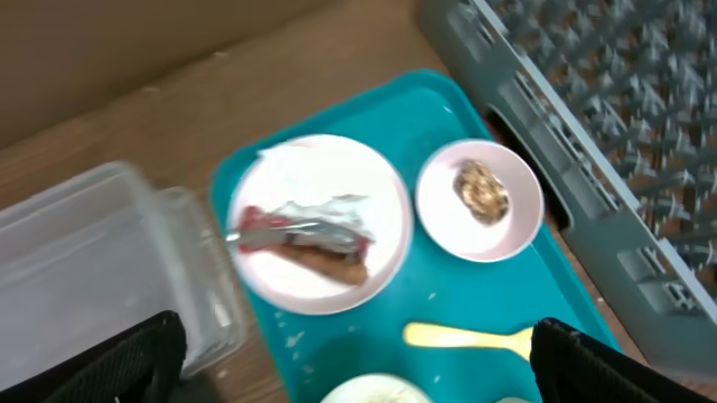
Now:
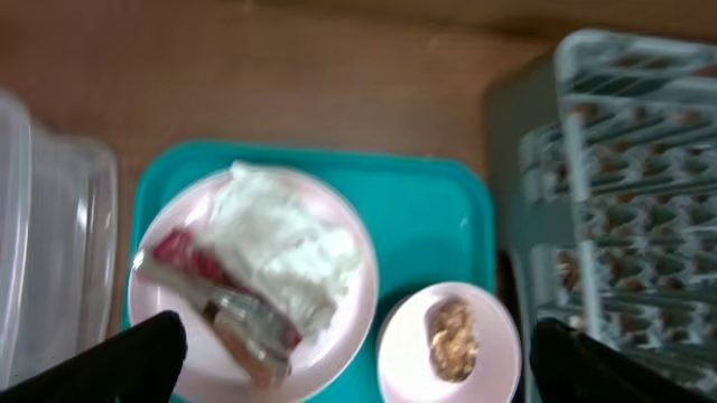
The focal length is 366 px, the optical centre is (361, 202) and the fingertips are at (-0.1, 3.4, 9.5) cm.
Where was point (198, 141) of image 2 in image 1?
[232, 149]
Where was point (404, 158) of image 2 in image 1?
[376, 87]
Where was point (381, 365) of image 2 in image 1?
[429, 228]
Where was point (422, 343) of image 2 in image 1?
[460, 205]
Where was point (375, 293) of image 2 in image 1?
[403, 189]
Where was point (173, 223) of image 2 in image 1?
[241, 206]
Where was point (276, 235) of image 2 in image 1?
[313, 181]
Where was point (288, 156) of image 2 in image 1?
[294, 130]
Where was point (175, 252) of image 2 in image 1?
[251, 221]
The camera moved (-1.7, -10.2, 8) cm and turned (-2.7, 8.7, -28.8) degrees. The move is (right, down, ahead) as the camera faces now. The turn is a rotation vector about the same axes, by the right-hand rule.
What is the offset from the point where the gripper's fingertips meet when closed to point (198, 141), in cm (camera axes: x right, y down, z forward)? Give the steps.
Same point in image 1: (232, 149)
Lens distortion: small
With the camera's turn undone = (232, 149) rotated by (2.7, -8.7, 28.8) degrees = (216, 54)
Parallax in y = 54 - 141 = -87 px
Pixels from centre = 54 - 202 = -148 px
Depth = (focal length * move down - pixels from centre * move ahead) / parallax = (366 * (-10.2) - (-148) * 8) / (-87) = (-3733.2 - (-1184)) / (-87) = -2549.2 / (-87) = 29.3 cm
Right of the camera = (x - centre x) * depth / focal length = (198 - 361) * 29.3 / 366 = -13.0 cm
Down from the camera = (y - centre y) * depth / focal length = (141 - 202) * 29.3 / 366 = -4.9 cm
From the fingertips = (right, down, depth) - fingertips = (-13.0, -4.9, 29.3) - (-0.1, 3.4, 9.5) = (-12.9, -8.3, 19.8) cm
Is that point where the fingertips would close? no
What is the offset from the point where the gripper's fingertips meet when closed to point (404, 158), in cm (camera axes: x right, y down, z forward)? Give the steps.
Same point in image 1: (376, 87)
Lens distortion: small
With the camera's turn undone = (376, 87) rotated by (2.7, -8.7, 28.8) degrees = (381, 77)
Parallax in y = 77 - 158 = -81 px
Pixels from centre = 77 - 202 = -125 px
Depth = (focal length * move down - pixels from centre * move ahead) / parallax = (366 * (-10.2) - (-125) * 8) / (-81) = (-3733.2 - (-1000)) / (-81) = -2733.2 / (-81) = 33.7 cm
Right of the camera = (x - centre x) * depth / focal length = (404 - 361) * 33.7 / 366 = 4.0 cm
Down from the camera = (y - centre y) * depth / focal length = (158 - 202) * 33.7 / 366 = -4.1 cm
From the fingertips = (right, down, depth) - fingertips = (4.0, -4.1, 33.7) - (-0.1, 3.4, 9.5) = (4.1, -7.5, 24.2) cm
Is that point where the fingertips would close? no
